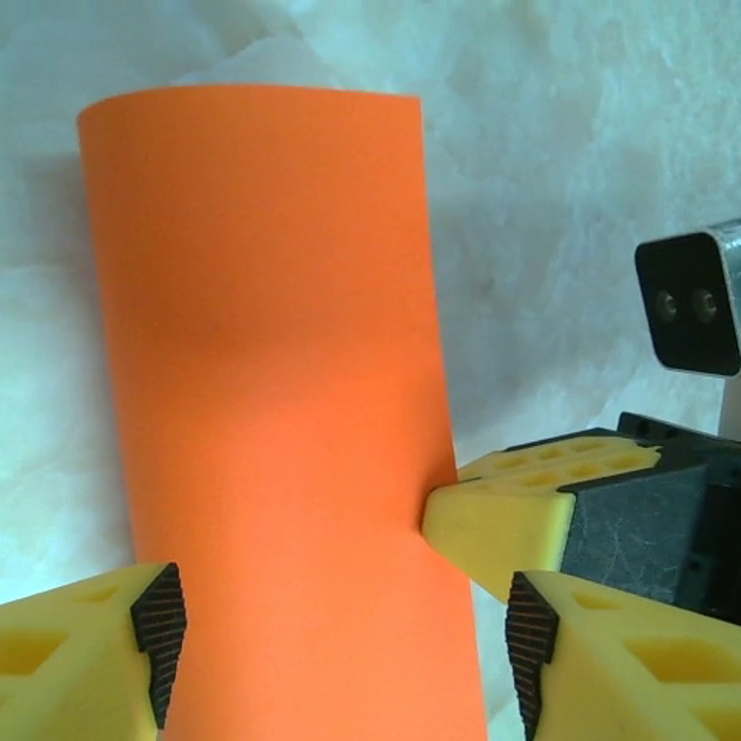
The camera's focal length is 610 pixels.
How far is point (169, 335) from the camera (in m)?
0.14
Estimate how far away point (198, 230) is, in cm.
13.0
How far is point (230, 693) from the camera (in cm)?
14.9
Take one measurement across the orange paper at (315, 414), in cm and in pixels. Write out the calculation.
True span: about 8.5 cm
Edges: (121, 435), (444, 401)
Apparent span = sqrt((444 - 121)^2 + (435 - 401)^2) = 325 px
